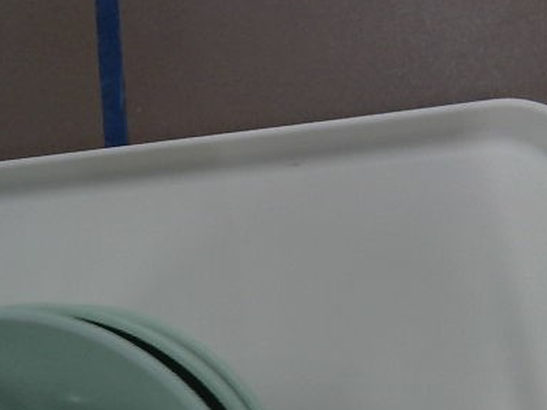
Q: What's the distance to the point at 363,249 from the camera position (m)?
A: approximately 0.248 m
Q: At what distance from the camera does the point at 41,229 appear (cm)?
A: approximately 25.9 cm
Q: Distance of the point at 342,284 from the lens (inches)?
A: approximately 9.7 in
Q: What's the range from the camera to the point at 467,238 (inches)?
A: approximately 9.7 in
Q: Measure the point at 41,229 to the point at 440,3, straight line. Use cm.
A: approximately 18.2 cm
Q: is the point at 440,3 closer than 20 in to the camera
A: yes
